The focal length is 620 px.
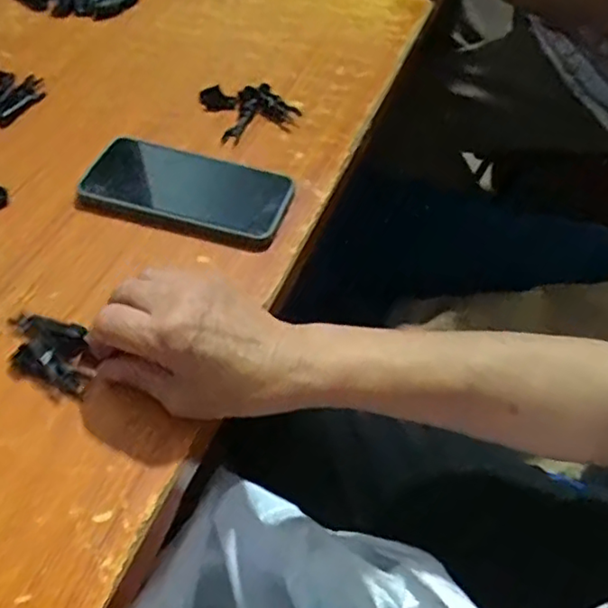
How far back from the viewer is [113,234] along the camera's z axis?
47.5 cm

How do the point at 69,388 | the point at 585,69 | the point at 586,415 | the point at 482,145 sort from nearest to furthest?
the point at 586,415, the point at 69,388, the point at 585,69, the point at 482,145

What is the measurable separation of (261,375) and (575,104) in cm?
66.8

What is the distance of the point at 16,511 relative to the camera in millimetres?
340

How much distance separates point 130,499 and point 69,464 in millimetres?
44

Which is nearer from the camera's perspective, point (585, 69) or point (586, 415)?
point (586, 415)

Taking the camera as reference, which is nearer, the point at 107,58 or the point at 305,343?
the point at 305,343

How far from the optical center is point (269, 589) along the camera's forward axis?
52.5 centimetres

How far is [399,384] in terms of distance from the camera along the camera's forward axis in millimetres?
360

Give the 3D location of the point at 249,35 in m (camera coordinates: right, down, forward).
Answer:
(-0.059, -0.288, 0.662)

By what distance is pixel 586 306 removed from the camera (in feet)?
3.114

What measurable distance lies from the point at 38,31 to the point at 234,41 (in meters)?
0.209

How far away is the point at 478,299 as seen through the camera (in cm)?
104.8

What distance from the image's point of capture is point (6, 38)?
0.643m

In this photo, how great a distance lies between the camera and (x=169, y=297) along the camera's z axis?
1.168 feet

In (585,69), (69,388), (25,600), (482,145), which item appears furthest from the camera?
(482,145)

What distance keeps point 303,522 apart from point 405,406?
0.147 m

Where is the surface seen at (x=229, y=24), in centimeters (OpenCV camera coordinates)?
(-8.1, -30.5, 67.4)

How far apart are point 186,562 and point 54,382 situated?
226 mm

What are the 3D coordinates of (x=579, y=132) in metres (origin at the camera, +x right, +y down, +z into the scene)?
(0.383, -0.239, 0.858)

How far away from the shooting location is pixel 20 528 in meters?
0.335

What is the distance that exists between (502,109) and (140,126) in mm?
558

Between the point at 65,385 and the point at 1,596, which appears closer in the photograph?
the point at 1,596
